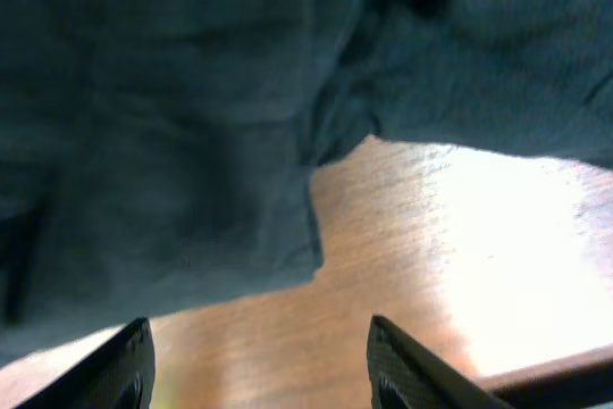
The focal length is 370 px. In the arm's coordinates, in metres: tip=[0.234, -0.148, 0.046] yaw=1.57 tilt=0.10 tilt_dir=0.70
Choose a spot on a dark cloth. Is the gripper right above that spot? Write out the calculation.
Dark cloth: at (31, 81)
Spot straight below the gripper: (251, 217)
Error right in the picture ≈ -0.066 m
Error up in the picture ≈ 0.054 m
Picture right, in the arm's axes = (cos(yaw), sin(yaw)) = (cos(1.57), sin(1.57)) = (0.001, 1.000)
Picture up, in the arm's axes = (-sin(yaw), cos(yaw)) = (-1.000, 0.001)
Move = error right × picture right + error up × picture up = -0.066 × (0.001, 1.000) + 0.054 × (-1.000, 0.001) = (-0.054, -0.066) m
Goal = tip + move = (0.234, -0.148) + (-0.054, -0.066) = (0.180, -0.214) m
Distance to move = √((-0.054)² + (-0.066)²) = 0.085 m
Lined up (within 0.02 m)? 0.085 ≥ 0.02, so no
